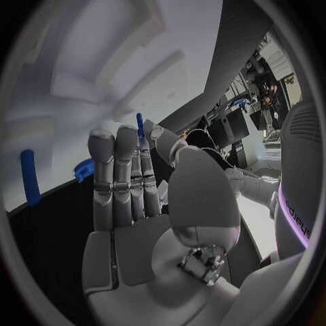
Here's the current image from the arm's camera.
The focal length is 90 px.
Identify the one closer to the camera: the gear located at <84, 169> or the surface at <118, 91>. The surface at <118, 91>.
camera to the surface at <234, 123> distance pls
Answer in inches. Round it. ~33 in.
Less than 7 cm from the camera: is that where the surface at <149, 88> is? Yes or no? No.
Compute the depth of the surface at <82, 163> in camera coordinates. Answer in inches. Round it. ~6 in.
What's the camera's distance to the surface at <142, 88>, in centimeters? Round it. ~9 cm.
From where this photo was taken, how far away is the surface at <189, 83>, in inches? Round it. ~5 in.
